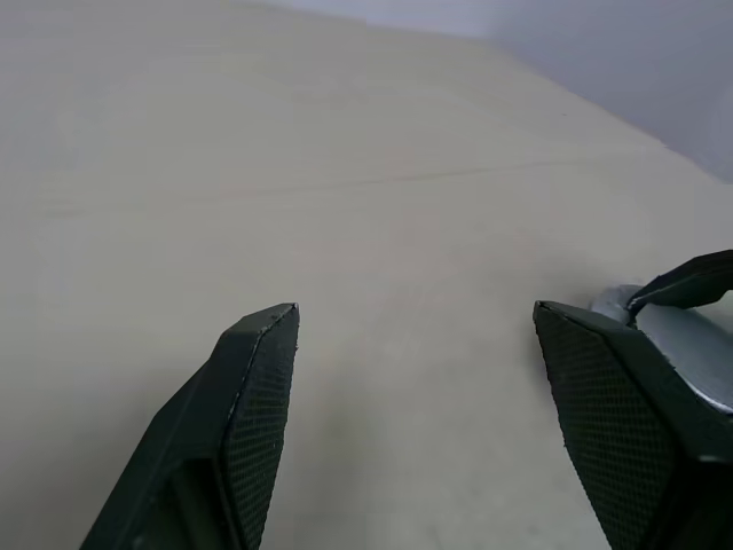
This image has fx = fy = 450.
Query: What's the range from the camera to the spot at pixel column 622, row 338?
1) 11.6 centimeters 2) 7.4 centimeters
Result: 2
Query: Can you tell how far the spot at pixel column 611, row 363 is from the camera?
1) 4.7 centimeters 2) 10.8 centimeters 3) 3.1 centimeters 4) 7.1 centimeters
Result: 4
Query: how far the spot at pixel column 251, row 517 from the spot at pixel column 622, row 338
1) 13.7 centimeters 2) 6.6 centimeters
Result: 2
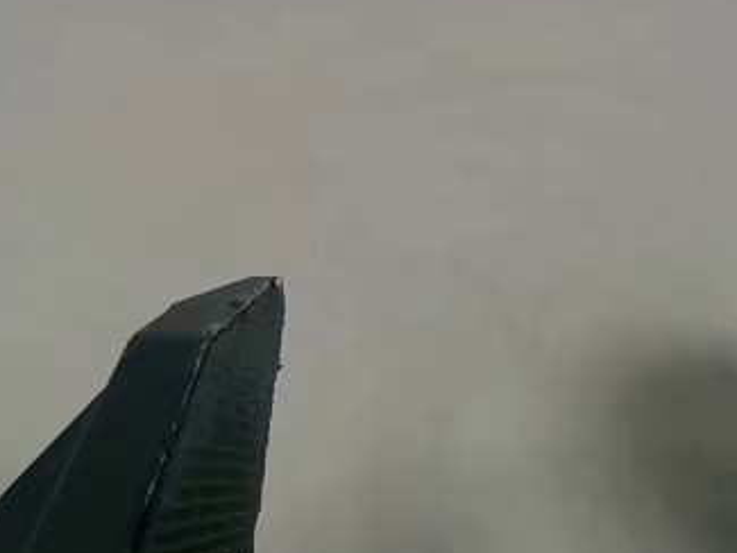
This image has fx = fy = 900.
Query: What's the range from the camera to the spot at pixel column 617, row 504?
1) 28.8 centimeters 2) 80.6 centimeters 3) 17.2 centimeters 4) 48.2 centimeters
Result: 3
Query: Can you tell how far the spot at pixel column 75, row 438 is from the camera?
1) 7.1 centimeters 2) 3.8 centimeters 3) 2.0 centimeters 4) 13.3 centimeters
Result: 1
Query: how far the spot at pixel column 75, row 438 from the spot at pixel column 513, row 347
1) 14.4 centimeters 2) 8.3 centimeters
Result: 1
